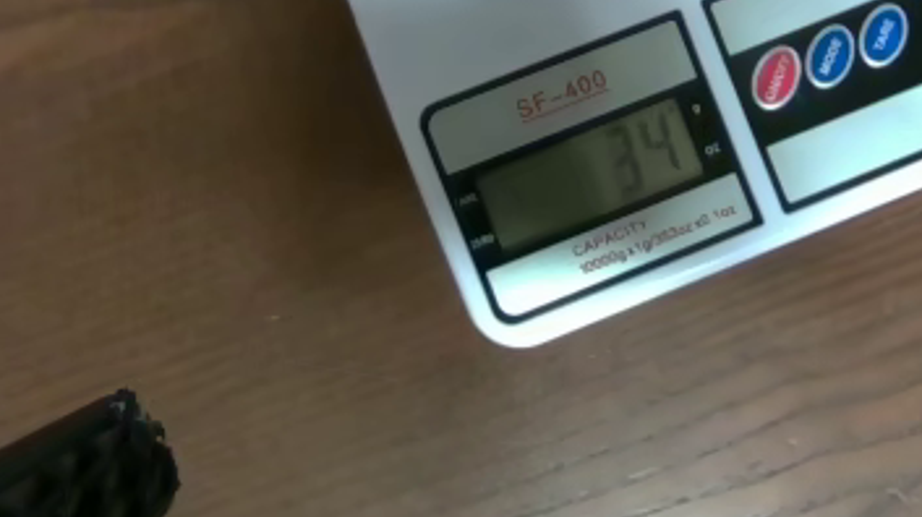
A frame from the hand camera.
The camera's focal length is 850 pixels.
Q: Is a small rightward camera yaw a good way to centre the display?
A: yes
Q: If the right half of the photo were blacked out, could you still see the display?
A: no
